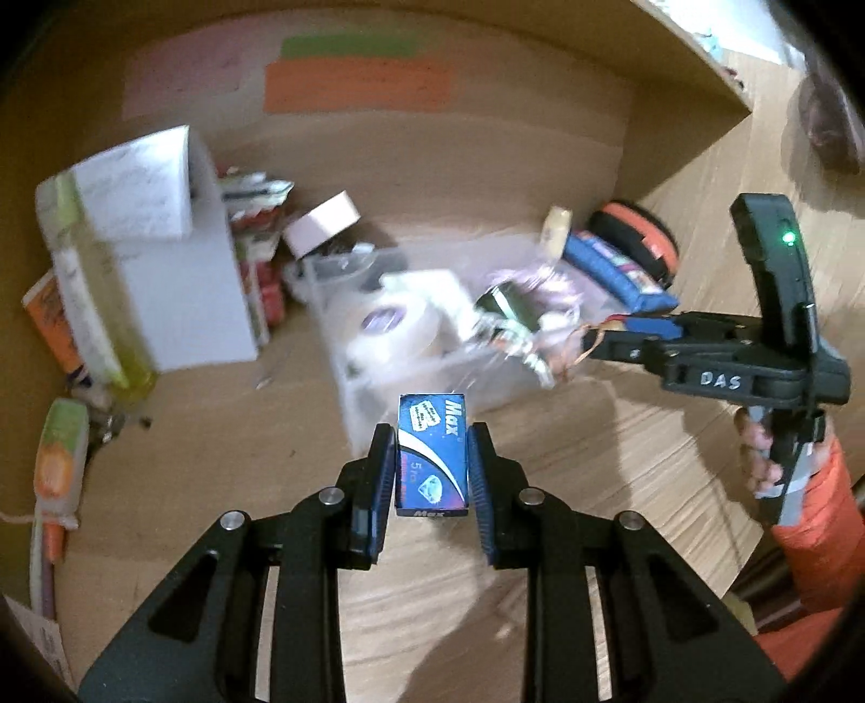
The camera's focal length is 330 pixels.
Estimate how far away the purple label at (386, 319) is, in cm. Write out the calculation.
Actual size: about 2.8 cm
Edge pixels: (361, 324), (404, 317)
Size in pixels = sqrt((404 - 361)^2 + (324 - 317)^2) = 44 px
Distance from the camera = focal length * actual size / size in pixels = 330 * 2.8 / 44 = 21.0 cm
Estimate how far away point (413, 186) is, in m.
0.371
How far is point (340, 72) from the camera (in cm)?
25.0
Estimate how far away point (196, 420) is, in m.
0.220
